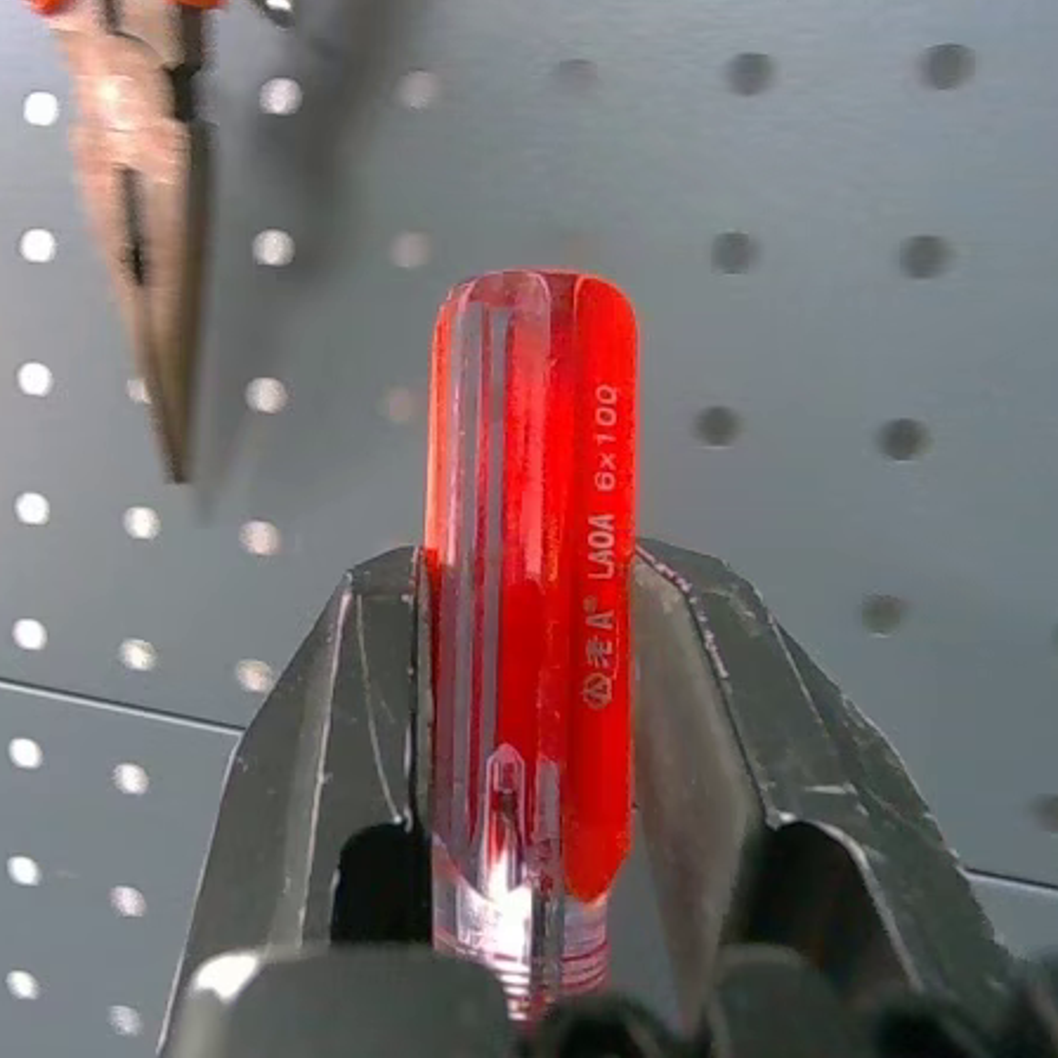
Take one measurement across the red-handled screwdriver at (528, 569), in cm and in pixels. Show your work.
Real size ≈ 7.6 cm
Edges: (521, 1009), (534, 270)
Size in the image = √((534 - 521)² + (1009 - 270)²) = 739 px
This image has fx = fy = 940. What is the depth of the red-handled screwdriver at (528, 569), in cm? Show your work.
Distance from the camera = focal length · real size / size in the image = 940 · 7.6 / 739 = 9.7 cm
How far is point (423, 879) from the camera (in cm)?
6.5
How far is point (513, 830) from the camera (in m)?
0.095
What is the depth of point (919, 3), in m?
0.130
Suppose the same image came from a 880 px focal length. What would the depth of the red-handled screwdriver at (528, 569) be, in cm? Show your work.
Distance from the camera = focal length · real size / size in the image = 880 · 7.6 / 739 = 9.1 cm
